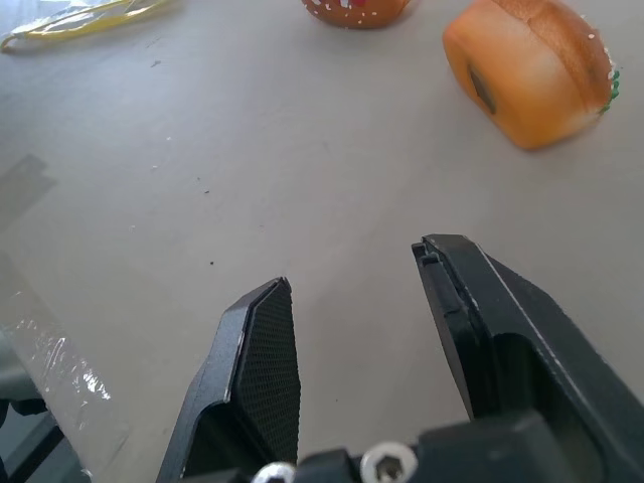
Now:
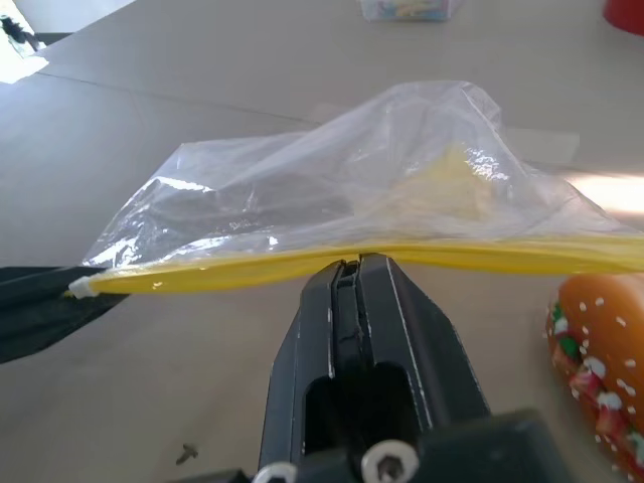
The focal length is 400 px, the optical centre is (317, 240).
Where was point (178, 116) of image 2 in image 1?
out of view
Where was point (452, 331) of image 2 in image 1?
on the gripper
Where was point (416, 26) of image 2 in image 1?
out of view
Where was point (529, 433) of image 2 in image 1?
on the gripper
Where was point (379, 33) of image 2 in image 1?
out of view
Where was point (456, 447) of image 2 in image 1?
on the gripper
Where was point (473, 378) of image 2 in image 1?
on the gripper
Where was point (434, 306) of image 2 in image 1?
on the gripper
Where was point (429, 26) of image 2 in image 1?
out of view
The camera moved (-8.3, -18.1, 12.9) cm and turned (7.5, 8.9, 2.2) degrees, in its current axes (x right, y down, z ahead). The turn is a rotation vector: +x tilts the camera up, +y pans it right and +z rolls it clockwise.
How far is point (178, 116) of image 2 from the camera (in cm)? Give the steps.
Match in image 1: out of view, so can't triangulate
Depth ~ 31.3 cm
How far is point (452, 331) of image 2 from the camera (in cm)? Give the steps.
Match in image 1: it moves with the camera, so can't triangulate
Depth ~ 6.7 cm
